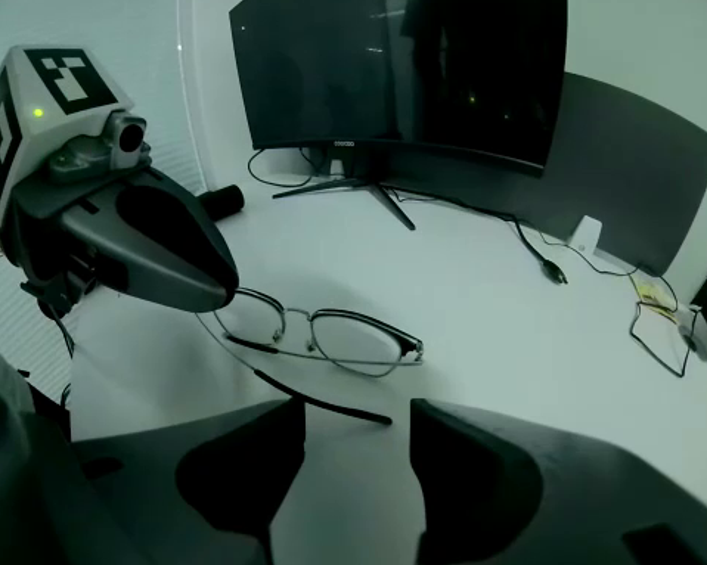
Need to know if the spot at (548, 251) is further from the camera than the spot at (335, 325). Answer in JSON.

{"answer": true}

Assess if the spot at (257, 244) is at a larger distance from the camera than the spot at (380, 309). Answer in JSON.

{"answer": true}

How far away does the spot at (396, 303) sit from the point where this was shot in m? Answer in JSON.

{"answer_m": 0.202}

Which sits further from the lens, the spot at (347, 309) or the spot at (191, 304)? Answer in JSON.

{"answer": "spot at (347, 309)"}

